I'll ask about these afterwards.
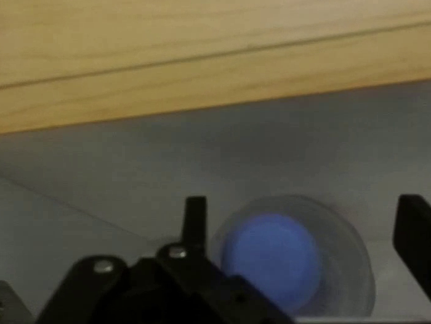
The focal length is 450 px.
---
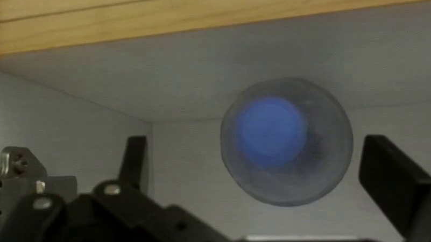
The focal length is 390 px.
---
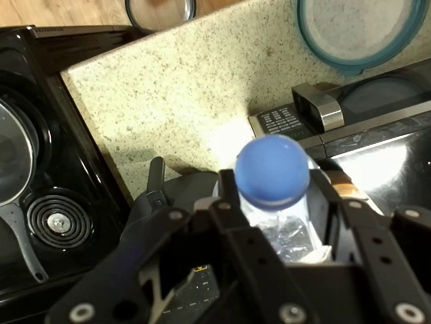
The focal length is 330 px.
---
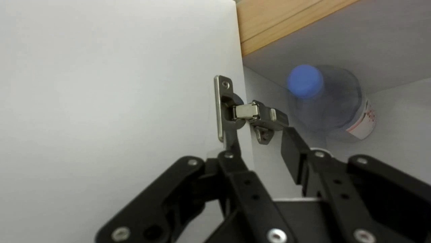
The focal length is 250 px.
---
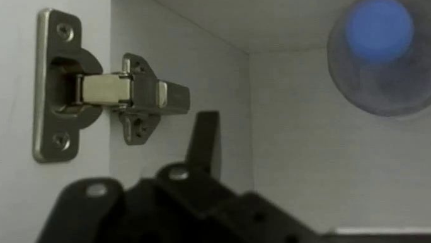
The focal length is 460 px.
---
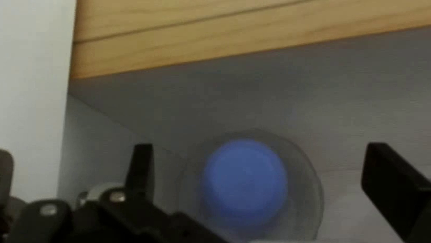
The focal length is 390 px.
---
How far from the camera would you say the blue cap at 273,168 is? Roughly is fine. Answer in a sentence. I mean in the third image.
It's about 15 centimetres away.
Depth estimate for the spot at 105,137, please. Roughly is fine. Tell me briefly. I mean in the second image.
Maybe 32 centimetres.
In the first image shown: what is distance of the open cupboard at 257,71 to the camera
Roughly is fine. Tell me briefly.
Approximately 13 centimetres.
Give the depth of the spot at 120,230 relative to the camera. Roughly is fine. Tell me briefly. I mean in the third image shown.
About 79 centimetres.
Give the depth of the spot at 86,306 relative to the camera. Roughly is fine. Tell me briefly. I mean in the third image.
Somewhere near 8 centimetres.
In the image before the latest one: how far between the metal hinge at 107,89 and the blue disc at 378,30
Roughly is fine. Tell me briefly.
13 centimetres or so.
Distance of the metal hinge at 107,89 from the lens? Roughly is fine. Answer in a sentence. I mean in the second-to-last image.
The camera is 21 centimetres from the metal hinge at 107,89.
